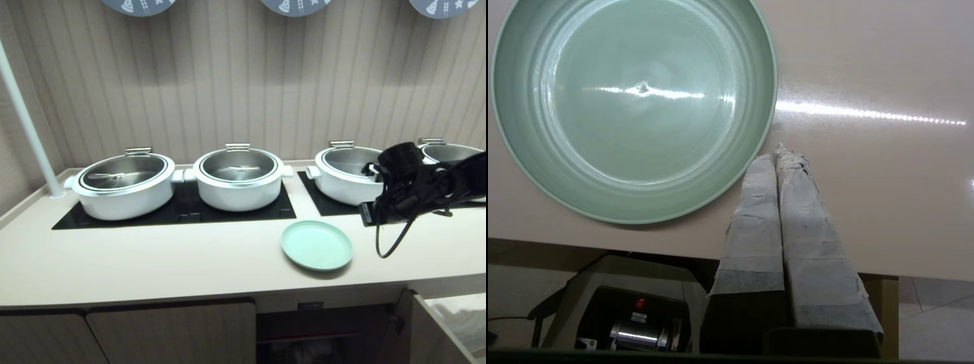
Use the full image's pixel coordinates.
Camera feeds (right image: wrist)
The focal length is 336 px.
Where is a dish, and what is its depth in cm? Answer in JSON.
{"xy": [634, 101], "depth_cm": 26.5}
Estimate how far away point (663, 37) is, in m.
0.268
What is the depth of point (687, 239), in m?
0.259
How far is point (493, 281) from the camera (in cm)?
121.7
